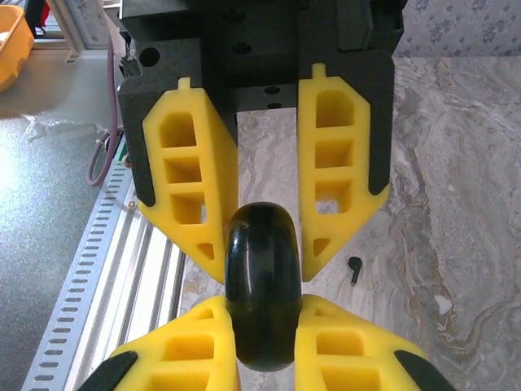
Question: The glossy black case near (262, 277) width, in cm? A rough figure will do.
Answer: 2 centimetres

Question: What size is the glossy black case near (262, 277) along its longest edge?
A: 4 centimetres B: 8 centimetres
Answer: A

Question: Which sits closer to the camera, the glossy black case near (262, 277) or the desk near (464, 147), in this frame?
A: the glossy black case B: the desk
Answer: A

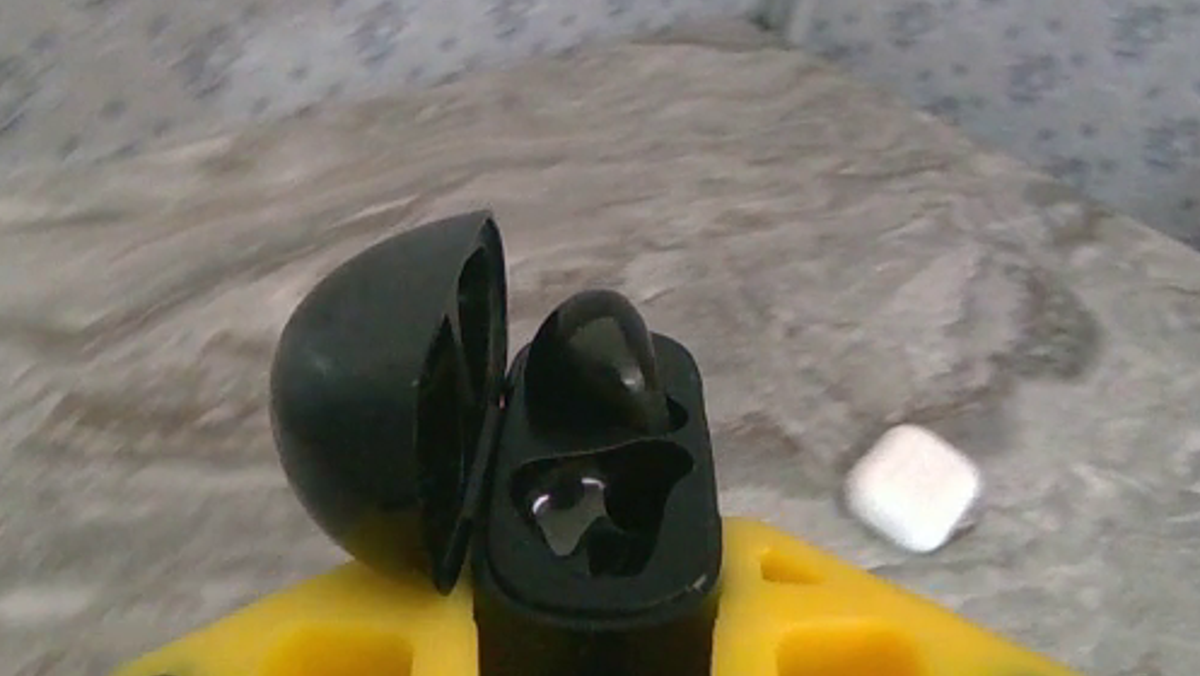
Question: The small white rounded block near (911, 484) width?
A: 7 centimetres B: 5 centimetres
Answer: B

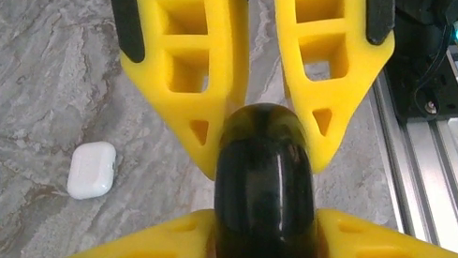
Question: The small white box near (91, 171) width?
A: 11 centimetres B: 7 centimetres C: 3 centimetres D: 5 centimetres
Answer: D

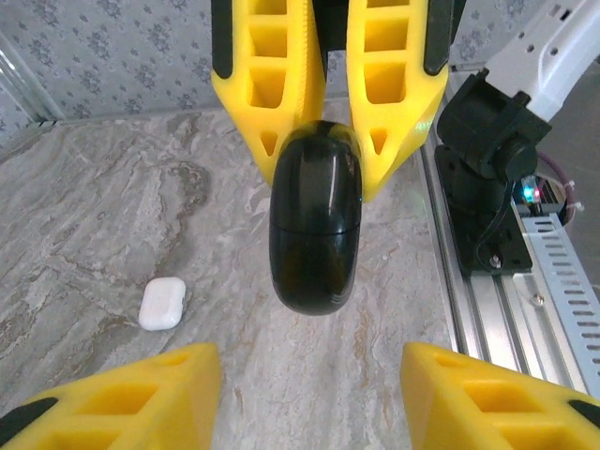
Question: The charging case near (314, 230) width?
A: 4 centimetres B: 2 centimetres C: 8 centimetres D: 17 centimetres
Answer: B

